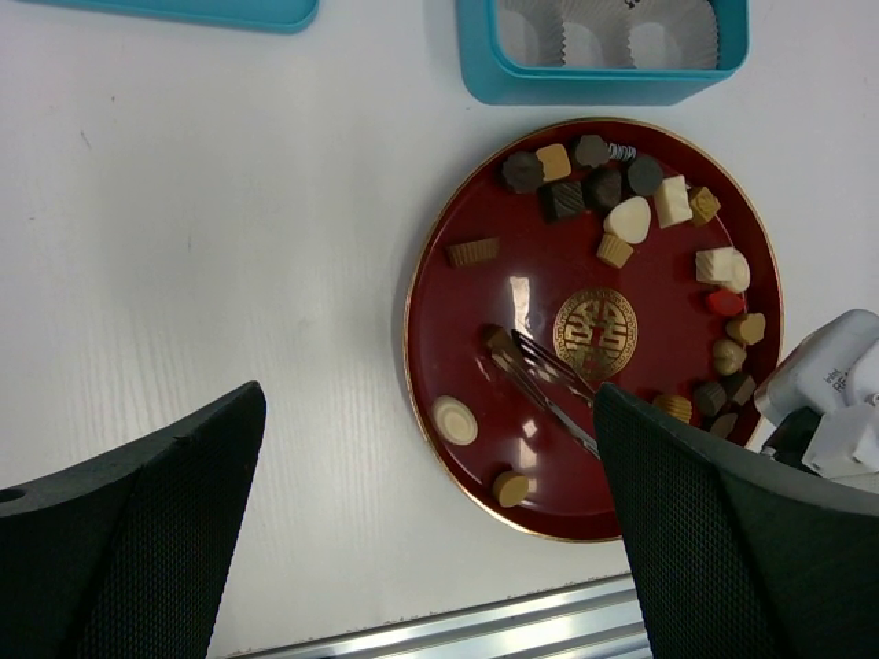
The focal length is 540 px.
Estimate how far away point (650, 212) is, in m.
0.40
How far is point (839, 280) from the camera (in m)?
0.46
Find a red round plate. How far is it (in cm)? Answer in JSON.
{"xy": [517, 291], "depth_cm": 38.1}
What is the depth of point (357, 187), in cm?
35.2
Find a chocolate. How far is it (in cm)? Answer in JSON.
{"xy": [523, 168], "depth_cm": 35.8}
